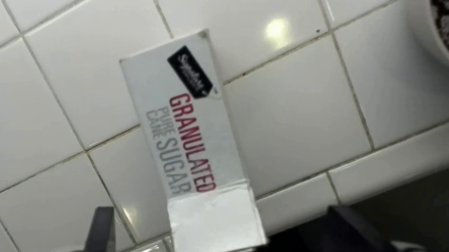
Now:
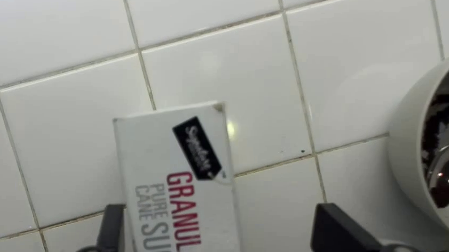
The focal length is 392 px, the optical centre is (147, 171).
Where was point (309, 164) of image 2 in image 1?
[327, 42]
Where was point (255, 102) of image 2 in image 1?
out of view
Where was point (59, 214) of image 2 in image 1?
[100, 135]
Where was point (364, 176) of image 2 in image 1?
[387, 43]
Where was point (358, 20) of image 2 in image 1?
out of view
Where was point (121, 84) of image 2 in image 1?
[130, 3]
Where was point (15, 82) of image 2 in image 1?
[37, 24]
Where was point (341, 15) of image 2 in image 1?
out of view
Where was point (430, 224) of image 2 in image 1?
out of view
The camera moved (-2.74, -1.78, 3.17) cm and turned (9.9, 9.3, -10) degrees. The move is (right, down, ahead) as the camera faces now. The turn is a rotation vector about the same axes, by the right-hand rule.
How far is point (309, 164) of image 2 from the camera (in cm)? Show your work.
Match in image 1: (327, 42)
Lens distortion: small
Without the rotation = (327, 42) rotated by (-9.9, -9.3, 10) degrees = (262, 143)
Shift in x = 262 − 309 = -47 px
Pixels from centre = 262 − 147 = 115 px
Depth = (focal length × move right − pixels from centre × move ahead) / shift = (392 × (-2.74) − 115 × 3.17) / (-47) = (-1074.08 − 364.55) / (-47) = -1438.63 / (-47) = 30.6 cm
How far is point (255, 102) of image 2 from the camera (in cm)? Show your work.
Match in image 1: out of view, so can't triangulate
Depth ≈ 29.9 cm
